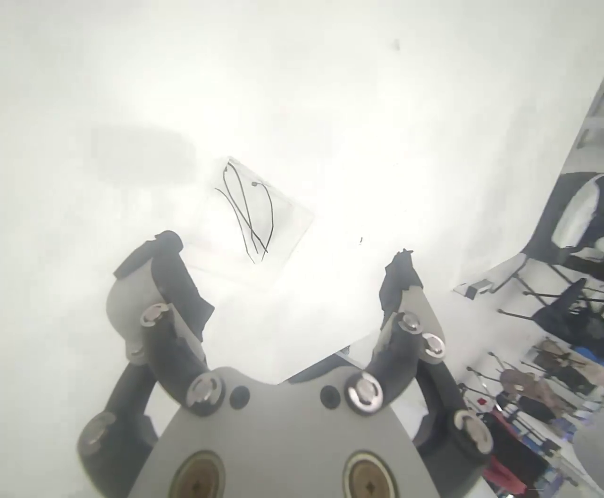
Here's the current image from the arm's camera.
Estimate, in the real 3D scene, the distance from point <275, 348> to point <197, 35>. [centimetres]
34.7

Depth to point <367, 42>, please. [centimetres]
20.0

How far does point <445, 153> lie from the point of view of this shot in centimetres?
29.6

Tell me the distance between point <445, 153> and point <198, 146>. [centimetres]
32.2

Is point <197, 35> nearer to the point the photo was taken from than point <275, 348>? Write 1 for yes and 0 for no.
1

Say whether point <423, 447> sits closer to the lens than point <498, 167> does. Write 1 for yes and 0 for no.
1

